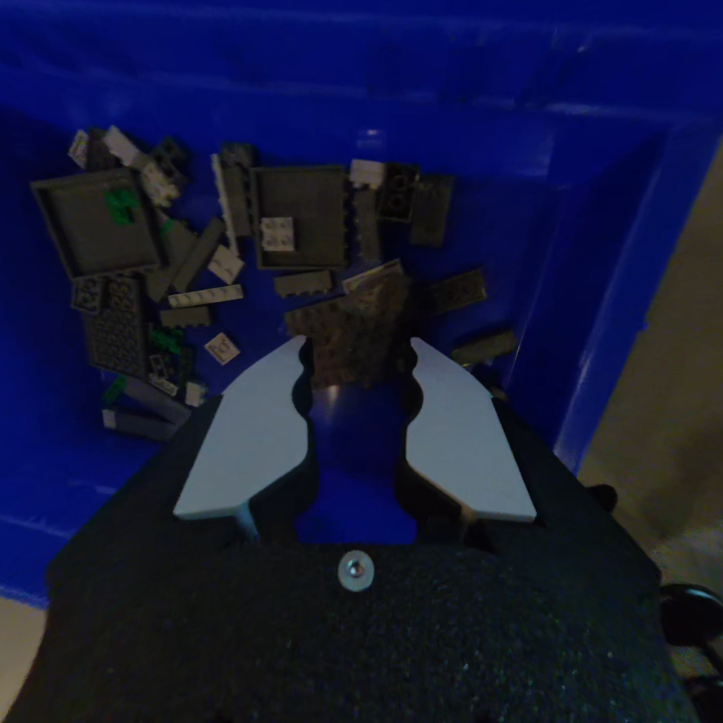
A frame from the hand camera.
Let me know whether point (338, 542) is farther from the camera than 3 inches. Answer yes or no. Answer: Yes
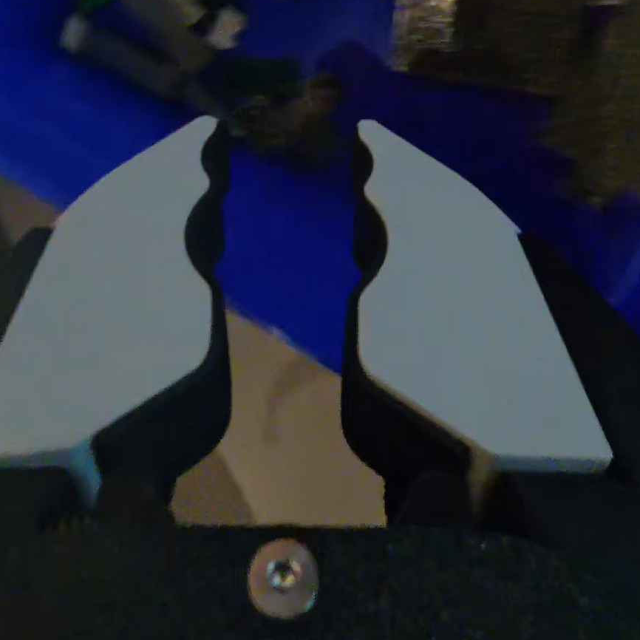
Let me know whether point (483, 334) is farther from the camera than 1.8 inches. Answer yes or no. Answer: Yes
